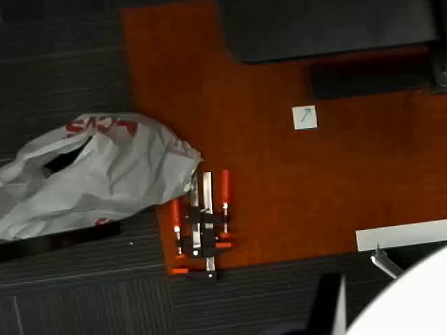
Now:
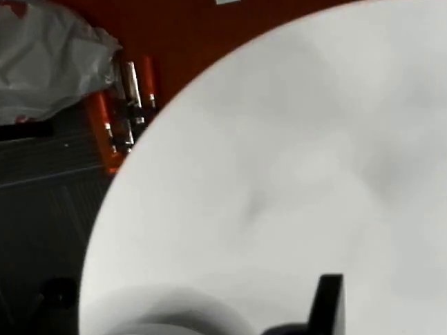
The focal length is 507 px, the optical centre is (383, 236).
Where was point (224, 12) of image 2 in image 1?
[299, 136]
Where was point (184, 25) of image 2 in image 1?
[262, 144]
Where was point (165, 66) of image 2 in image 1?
[239, 179]
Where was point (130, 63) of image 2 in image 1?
[207, 173]
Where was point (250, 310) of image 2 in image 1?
out of view
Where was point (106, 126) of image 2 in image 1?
[176, 228]
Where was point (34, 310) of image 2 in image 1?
out of view
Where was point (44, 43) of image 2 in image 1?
[147, 159]
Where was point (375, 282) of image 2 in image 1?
out of view
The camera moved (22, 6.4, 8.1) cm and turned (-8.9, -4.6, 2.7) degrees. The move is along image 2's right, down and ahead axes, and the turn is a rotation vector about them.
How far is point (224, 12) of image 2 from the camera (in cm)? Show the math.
In image 1: (299, 136)
Lens distortion: small
With the camera's turn undone = (299, 136) rotated by (8.9, 4.6, -2.7) degrees = (331, 56)
Parallax in x = 331 - 224 = 107 px
Pixels from centre = 331 - 383 = -52 px
Depth = (focal length * move right - pixels from centre * move ahead) / parallax = (507 * 22 - (-52) * 8.1) / 107 = (11154 - (-421.2)) / 107 = 11575.2 / 107 = 108.2 cm
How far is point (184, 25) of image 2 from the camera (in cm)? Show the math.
In image 1: (262, 144)
Lens distortion: small
With the camera's turn undone = (262, 144) rotated by (8.9, 4.6, -2.7) degrees = (294, 67)
Parallax in x = 294 - 184 = 110 px
Pixels from centre = 294 - 383 = -89 px
Depth = (focal length * move right - pixels from centre * move ahead) / parallax = (507 * 22 - (-89) * 8.1) / 110 = (11154 - (-720.9)) / 110 = 11874.9 / 110 = 108.0 cm
